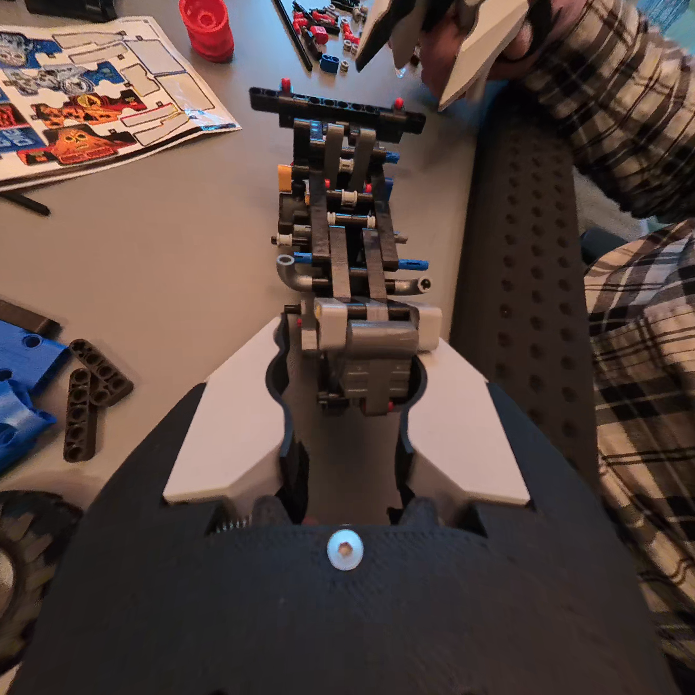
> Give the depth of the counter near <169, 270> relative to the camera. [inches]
6.3
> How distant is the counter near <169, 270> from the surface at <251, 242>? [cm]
4.9
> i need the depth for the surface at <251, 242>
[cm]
18.0
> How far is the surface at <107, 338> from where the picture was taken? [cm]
14.1
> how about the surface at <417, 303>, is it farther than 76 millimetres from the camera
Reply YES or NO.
YES
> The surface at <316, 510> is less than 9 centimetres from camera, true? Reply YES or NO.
NO
